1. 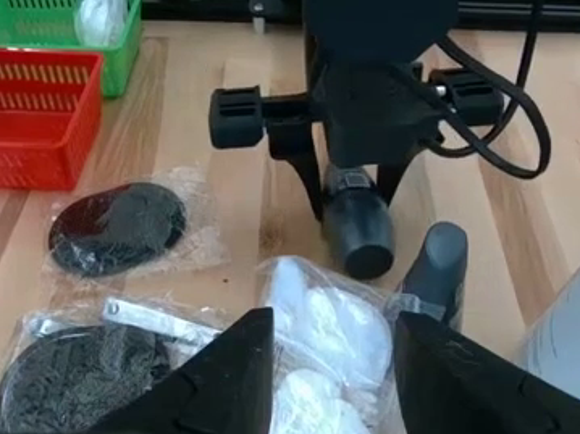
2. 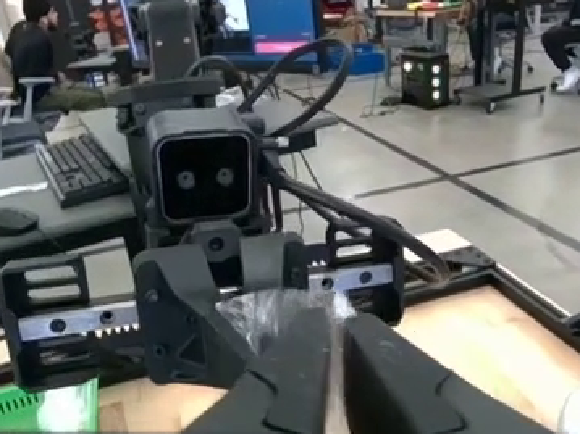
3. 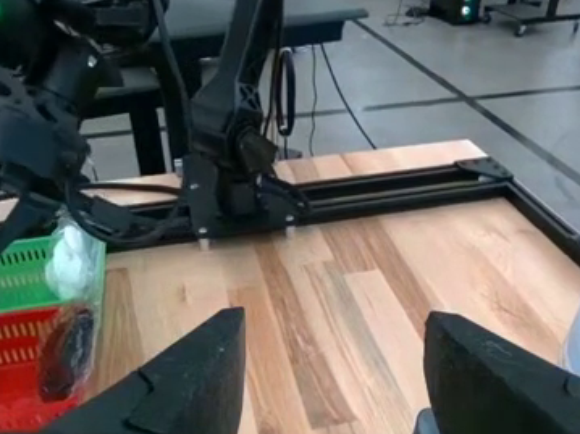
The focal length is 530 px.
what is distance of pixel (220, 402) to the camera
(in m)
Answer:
about 0.081 meters
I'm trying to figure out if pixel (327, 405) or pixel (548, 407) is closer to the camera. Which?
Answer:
pixel (548, 407)
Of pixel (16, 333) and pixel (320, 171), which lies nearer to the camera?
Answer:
pixel (16, 333)
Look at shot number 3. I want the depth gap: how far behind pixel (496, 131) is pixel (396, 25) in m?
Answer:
about 1.966 meters
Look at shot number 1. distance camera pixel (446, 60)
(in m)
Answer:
about 0.535 meters
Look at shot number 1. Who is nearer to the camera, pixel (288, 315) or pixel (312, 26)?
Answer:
pixel (312, 26)
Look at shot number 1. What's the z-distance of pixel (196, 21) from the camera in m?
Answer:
about 0.568 meters
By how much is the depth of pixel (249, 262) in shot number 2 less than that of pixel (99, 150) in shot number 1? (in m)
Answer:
0.212 meters
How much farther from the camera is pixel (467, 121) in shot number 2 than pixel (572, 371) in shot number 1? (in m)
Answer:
4.542 meters
